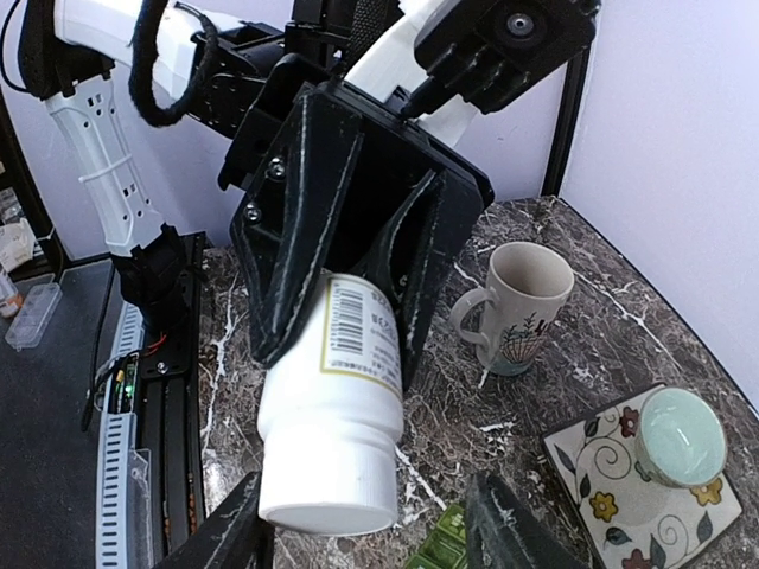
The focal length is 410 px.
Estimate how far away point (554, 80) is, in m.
0.669
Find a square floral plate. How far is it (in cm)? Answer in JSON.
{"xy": [644, 524], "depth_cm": 29.7}
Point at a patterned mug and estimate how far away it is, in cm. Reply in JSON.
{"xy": [530, 281], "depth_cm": 42.9}
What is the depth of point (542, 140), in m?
0.755
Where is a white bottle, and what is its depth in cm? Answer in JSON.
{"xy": [330, 414], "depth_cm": 7.6}
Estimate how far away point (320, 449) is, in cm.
7.2
